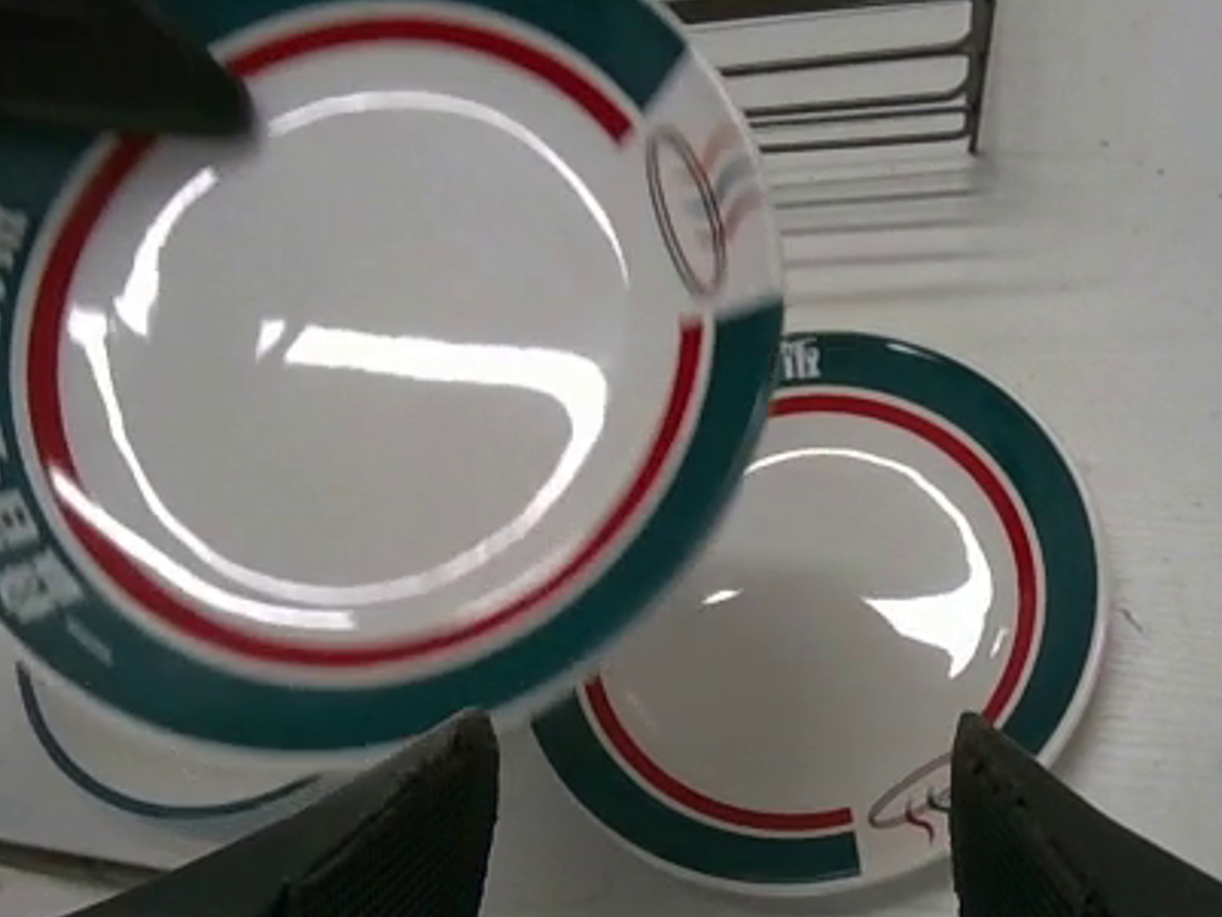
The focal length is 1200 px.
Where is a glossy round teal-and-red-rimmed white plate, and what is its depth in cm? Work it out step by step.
Location: (324, 428)
Edge pixels: (20, 653), (678, 28)
Size in the image = sqrt((678 - 20)**2 + (653 - 28)**2) = 908 px
Real size ~ 19.4 cm
Depth = focal length * real size / size in the image = 1200 * 19.4 / 908 = 25.6 cm
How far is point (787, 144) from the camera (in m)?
0.490
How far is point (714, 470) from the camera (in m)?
0.243
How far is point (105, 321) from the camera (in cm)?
27.9
